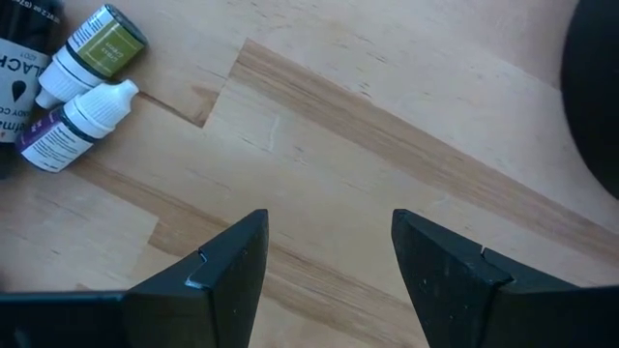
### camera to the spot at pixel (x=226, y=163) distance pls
Roughly 14 centimetres from the viewpoint.

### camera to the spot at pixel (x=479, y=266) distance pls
Roughly 7 centimetres from the viewpoint.

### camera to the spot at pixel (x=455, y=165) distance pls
Roughly 14 centimetres from the viewpoint.

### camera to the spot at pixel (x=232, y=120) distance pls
Roughly 14 centimetres from the viewpoint.

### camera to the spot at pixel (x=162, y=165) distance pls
Roughly 14 centimetres from the viewpoint.

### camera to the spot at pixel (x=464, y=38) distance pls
Roughly 14 centimetres from the viewpoint.

